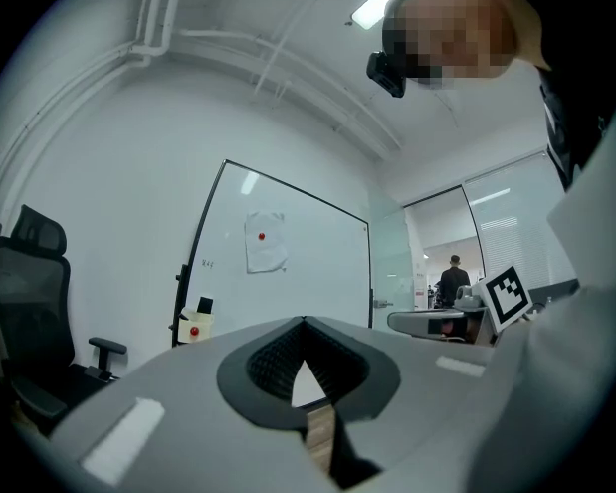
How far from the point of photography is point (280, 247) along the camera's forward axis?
780 mm

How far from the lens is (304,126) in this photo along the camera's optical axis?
1.71 meters

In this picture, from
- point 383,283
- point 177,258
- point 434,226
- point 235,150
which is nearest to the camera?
point 177,258

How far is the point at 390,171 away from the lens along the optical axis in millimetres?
2380

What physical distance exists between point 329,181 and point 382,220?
2.531ft

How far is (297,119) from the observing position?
1.67 meters

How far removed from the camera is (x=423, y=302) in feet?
6.32

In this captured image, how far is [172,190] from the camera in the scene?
76.5cm

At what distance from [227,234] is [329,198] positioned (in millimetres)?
1258

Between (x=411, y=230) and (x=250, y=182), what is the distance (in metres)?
2.39

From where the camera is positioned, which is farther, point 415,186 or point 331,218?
point 415,186

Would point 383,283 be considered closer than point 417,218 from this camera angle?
Yes

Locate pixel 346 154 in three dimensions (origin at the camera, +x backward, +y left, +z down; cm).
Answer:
(-214.6, -62.4, -146.7)

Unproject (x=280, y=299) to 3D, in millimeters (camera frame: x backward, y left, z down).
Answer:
(-720, 139, 265)

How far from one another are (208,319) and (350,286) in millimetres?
877

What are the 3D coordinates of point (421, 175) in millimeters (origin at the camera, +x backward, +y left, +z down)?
(-1911, -1787, -1111)

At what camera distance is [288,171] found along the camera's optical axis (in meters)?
1.36

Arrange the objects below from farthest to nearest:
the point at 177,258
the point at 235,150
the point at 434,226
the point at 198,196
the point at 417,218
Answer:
the point at 417,218 → the point at 434,226 → the point at 235,150 → the point at 198,196 → the point at 177,258

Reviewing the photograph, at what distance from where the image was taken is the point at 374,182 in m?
2.46

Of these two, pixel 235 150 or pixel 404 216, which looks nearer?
pixel 235 150

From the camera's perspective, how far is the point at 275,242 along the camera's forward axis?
2.525 feet

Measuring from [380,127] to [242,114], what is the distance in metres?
2.17

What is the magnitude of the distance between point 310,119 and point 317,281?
235.5 cm
